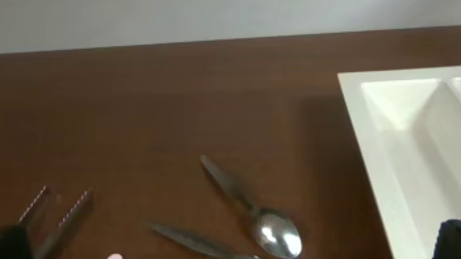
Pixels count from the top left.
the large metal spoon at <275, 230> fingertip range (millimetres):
212
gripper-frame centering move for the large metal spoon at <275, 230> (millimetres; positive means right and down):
[27, 143]
